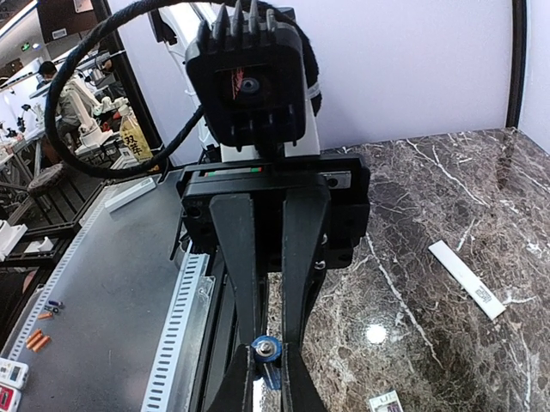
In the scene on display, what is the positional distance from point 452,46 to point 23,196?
3661 mm

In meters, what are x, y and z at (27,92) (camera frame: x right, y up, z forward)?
(-2.728, 1.302, 2.403)

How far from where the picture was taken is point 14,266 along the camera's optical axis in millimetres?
632

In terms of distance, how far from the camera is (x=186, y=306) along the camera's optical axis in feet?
1.377

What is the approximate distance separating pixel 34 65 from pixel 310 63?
4518 millimetres

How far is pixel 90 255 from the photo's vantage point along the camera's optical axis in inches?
22.86

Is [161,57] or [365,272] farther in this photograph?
[161,57]

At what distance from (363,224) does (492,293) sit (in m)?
0.311

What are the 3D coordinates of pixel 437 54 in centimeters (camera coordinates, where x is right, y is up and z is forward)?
(41.5, 36.9, 56.7)

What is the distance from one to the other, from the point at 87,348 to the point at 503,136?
100.3 cm

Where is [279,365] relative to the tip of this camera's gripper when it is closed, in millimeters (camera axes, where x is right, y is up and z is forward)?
(4, -5, 2)

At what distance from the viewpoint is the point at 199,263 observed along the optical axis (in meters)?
0.488

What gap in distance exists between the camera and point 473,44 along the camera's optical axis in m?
0.535

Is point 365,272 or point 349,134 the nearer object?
point 365,272

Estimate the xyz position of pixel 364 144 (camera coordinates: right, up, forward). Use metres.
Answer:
(0.237, 0.150, 0.675)

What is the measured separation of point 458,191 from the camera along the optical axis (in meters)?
0.470

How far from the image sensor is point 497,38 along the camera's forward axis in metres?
0.511

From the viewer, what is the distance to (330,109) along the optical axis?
67.5cm

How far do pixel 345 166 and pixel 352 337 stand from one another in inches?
10.37

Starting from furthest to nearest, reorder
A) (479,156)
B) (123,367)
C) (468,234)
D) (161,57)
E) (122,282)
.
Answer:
(161,57)
(479,156)
(122,282)
(468,234)
(123,367)

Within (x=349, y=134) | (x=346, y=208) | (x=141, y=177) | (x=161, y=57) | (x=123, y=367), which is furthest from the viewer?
(x=141, y=177)

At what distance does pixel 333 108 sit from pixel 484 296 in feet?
1.734

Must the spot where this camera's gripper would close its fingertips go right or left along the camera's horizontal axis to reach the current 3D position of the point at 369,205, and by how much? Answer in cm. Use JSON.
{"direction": "right", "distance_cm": 5.4}

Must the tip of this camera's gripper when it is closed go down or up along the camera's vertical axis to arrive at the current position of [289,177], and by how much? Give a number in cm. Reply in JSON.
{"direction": "up", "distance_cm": 6.6}

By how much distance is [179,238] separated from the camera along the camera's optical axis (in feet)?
1.803

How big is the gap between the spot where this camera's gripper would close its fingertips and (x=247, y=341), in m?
0.013
